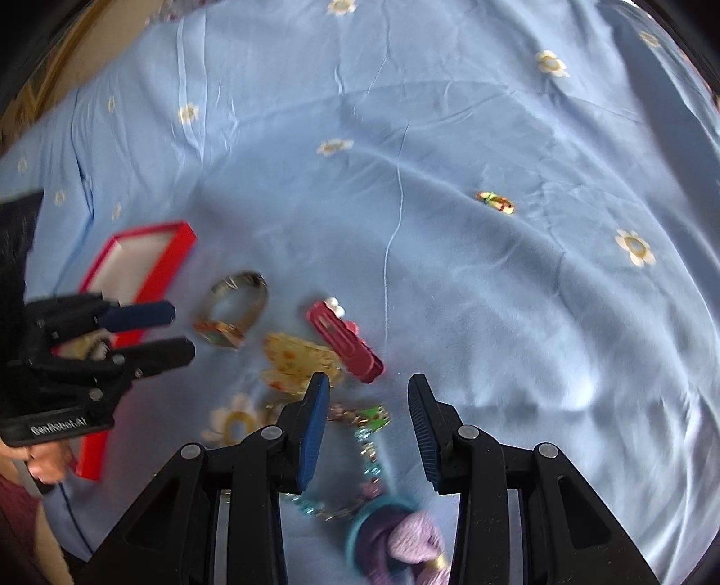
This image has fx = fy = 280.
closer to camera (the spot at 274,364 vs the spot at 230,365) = spot at 274,364
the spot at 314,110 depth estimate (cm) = 32.3
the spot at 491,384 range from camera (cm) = 12.3
